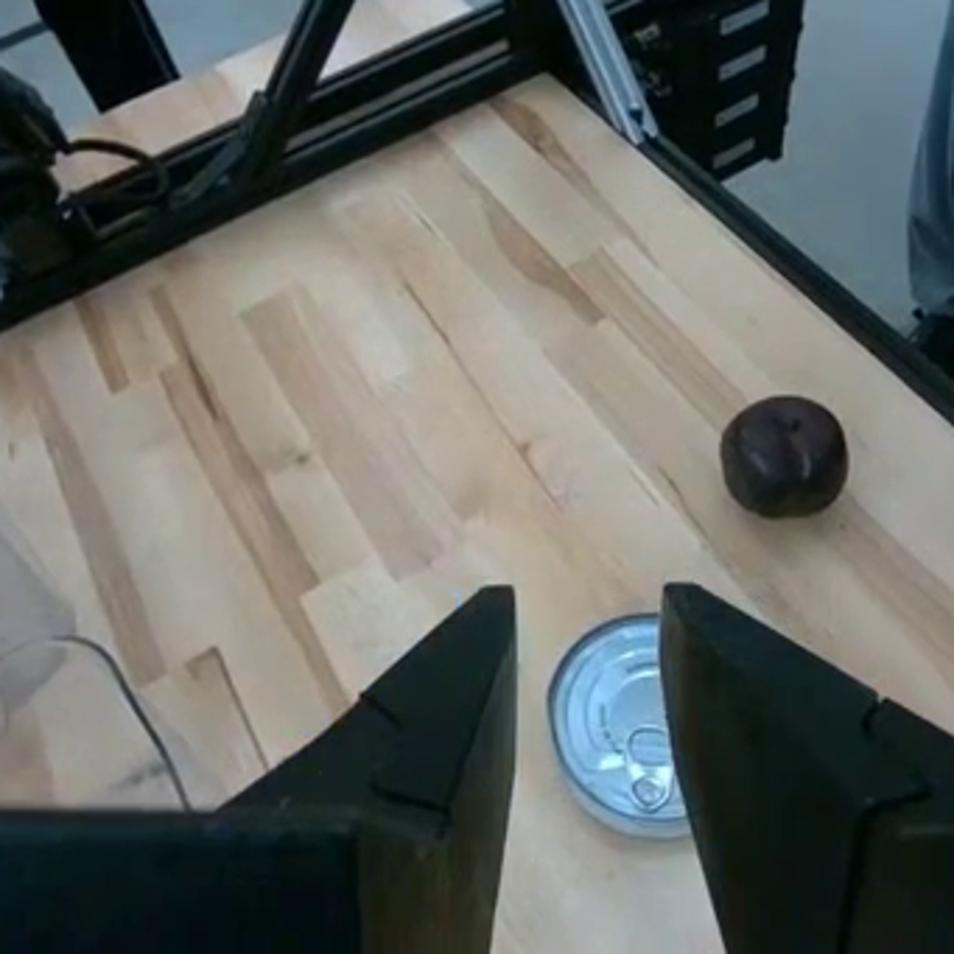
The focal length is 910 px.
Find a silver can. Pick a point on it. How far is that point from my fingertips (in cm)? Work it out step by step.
Where the fingertips would meet: pixel (592, 617), depth ≈ 11.0 cm
Silver can: pixel (633, 762), depth ≈ 34.9 cm
Forward = object depth - fingertip depth = 34.9 - 11.0 = 23.9 cm
Right of the fingertips ≈ 3.8 cm
Down from the fingertips ≈ 9.8 cm
Total distance = √(forward² + right² + down²) = √(23.9² + 3.8² + 9.8²) = 26.1 cm
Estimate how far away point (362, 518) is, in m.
0.460
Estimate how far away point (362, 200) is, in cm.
59.5
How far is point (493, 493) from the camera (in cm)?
45.9
